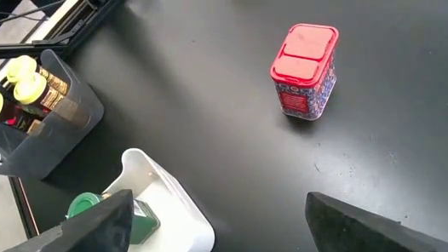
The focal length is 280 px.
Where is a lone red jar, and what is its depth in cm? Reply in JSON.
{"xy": [305, 69], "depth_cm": 26.2}
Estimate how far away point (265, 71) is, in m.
0.38
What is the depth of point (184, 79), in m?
0.44
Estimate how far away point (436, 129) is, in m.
0.27
